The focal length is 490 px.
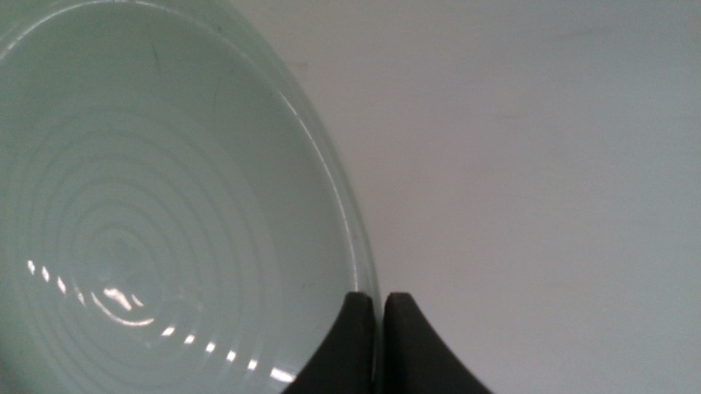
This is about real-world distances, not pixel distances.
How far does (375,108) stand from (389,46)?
0.026m

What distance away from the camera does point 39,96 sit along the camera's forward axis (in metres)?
0.146

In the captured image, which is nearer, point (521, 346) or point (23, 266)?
point (23, 266)

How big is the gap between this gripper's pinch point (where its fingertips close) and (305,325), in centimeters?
3.2

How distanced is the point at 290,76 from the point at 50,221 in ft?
0.347

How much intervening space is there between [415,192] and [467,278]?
0.129 feet

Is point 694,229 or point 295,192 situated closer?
point 295,192

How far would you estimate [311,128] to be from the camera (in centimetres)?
21.1

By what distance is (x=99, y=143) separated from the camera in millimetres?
147

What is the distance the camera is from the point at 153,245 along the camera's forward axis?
5.83 inches

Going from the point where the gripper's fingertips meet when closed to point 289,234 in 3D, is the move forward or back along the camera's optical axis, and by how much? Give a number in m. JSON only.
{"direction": "forward", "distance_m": 0.023}

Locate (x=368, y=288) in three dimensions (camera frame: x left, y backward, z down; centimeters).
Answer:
(-0.7, -20.7, 3.9)

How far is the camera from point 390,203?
0.199 meters

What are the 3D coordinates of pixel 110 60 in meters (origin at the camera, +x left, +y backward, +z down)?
(0.068, -0.141, -0.038)

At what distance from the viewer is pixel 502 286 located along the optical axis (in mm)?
191

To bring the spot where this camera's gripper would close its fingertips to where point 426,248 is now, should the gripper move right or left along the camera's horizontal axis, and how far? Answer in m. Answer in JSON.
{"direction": "right", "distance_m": 0.024}

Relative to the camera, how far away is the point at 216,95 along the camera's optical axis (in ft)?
0.453

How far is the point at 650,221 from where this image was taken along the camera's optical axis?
17.6cm

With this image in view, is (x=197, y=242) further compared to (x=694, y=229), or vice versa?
(x=694, y=229)

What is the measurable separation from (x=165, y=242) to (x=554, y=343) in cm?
14.2

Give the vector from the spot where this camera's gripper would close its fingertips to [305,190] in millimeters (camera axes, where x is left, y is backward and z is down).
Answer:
(20, -22, -33)

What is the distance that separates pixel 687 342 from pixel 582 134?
0.265ft

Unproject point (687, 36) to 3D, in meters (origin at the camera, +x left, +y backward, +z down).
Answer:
(-0.116, -0.171, -0.055)

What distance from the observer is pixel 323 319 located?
142mm

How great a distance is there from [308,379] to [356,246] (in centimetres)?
12.9
